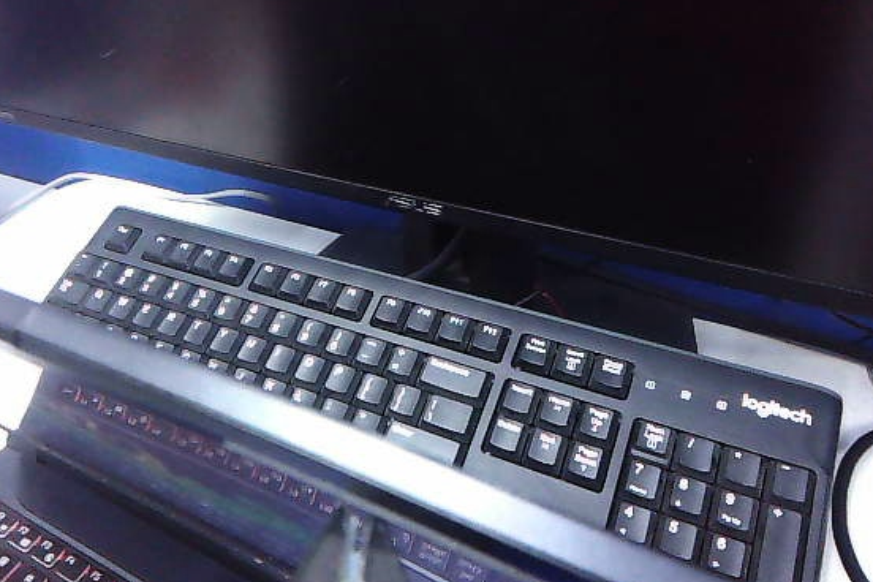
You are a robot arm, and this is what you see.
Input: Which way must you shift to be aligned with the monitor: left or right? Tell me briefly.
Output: The monitor? right.
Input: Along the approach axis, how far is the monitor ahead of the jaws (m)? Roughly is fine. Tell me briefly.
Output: About 0.18 metres.
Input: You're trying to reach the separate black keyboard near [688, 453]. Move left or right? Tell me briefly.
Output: Right.
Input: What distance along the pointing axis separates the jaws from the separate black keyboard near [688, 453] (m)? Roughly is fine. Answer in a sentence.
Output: I'd say 0.17 metres.
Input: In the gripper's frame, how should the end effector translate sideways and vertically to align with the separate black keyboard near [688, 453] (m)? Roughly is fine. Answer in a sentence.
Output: Shift 0.12 metres right and 0.17 metres down.
